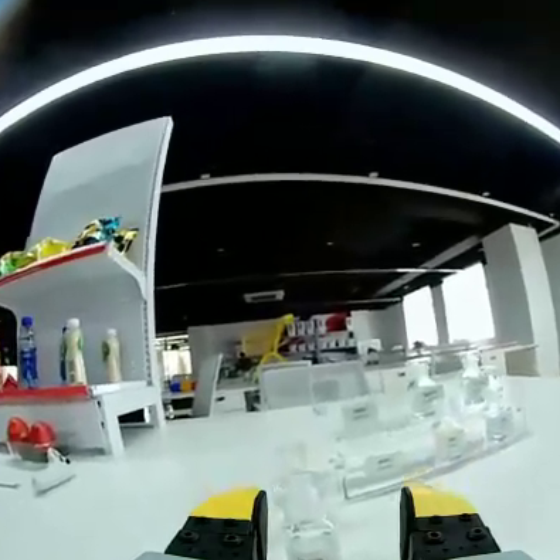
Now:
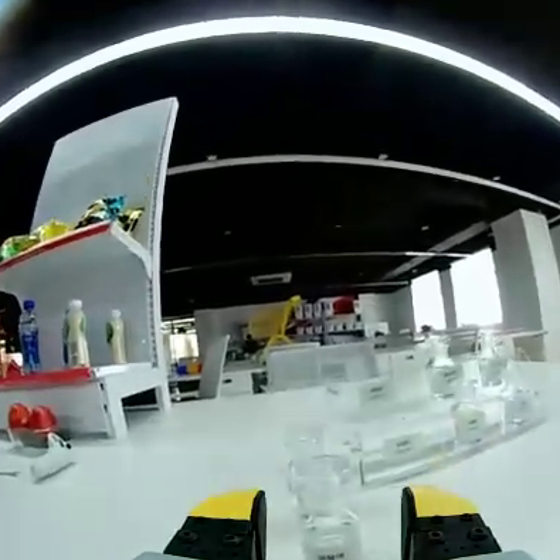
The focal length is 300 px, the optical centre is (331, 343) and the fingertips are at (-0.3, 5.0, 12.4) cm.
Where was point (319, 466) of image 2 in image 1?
[301, 481]
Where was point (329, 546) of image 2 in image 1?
[311, 552]
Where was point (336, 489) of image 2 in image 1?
[316, 504]
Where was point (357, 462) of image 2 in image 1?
[341, 479]
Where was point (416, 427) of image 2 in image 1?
[397, 445]
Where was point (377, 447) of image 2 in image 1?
[360, 464]
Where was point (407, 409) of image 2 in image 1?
[389, 428]
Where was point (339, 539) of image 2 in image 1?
[320, 546]
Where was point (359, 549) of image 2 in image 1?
[337, 556]
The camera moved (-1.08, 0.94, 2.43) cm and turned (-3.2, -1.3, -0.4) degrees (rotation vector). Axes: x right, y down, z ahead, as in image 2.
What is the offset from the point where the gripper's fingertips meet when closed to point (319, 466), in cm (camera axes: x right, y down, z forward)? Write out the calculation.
In image 1: (301, 481)
Lens distortion: too large to triangulate
Estimated depth ~ 18.5 cm
Right of the camera ~ -0.7 cm
Down from the camera ~ 8.1 cm
From the fingertips = (right, down, depth) - fingertips = (-0.7, 8.1, 18.5) - (-0.3, 5.0, 12.4) = (-0.4, 3.1, 6.1) cm
Would the fingertips close on that exact spot? no
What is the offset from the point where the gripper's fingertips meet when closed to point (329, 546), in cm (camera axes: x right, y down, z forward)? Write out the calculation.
In image 1: (311, 552)
Lens distortion: too large to triangulate
Estimated depth ~ 16.1 cm
Right of the camera ~ -0.1 cm
Down from the camera ~ 13.1 cm
From the fingertips = (right, down, depth) - fingertips = (-0.1, 13.1, 16.1) - (-0.3, 5.0, 12.4) = (0.2, 8.1, 3.7) cm
Would the fingertips close on that exact spot? no
